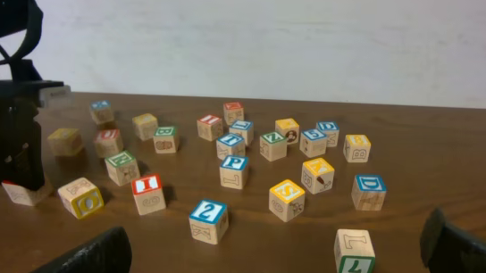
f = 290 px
**Rotate this image 180 degrees: would the yellow-faced cube at (286, 194) then appear lower than the green-lettered cube at (353, 244)?
[a] no
[b] yes**
b

**Would the green-lettered cube at (353, 244) be on the left or right hand side of a person looking over the camera's shoulder?
[a] right
[b] left**
a

**Would you agree or disagree that, from the camera's view, the green-lettered cube at (353, 244) is not on the gripper's left?
[a] disagree
[b] agree**
b

